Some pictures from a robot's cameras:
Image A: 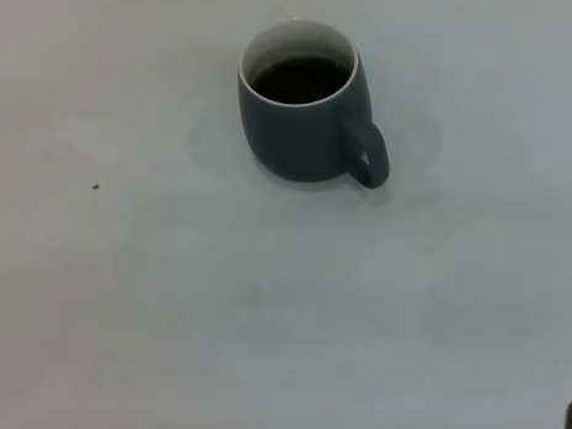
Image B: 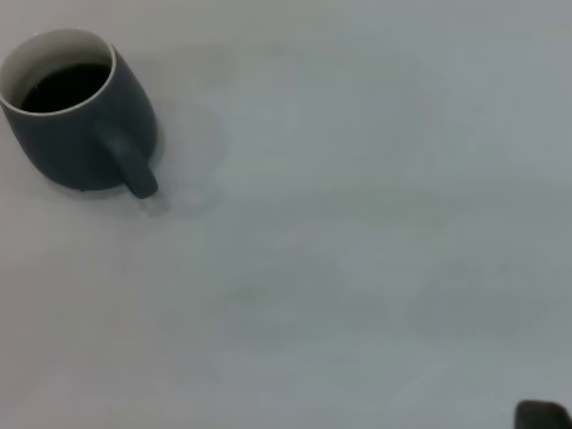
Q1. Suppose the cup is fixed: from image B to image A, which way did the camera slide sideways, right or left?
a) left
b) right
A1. a)

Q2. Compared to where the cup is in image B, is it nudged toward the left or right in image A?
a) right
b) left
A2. a)

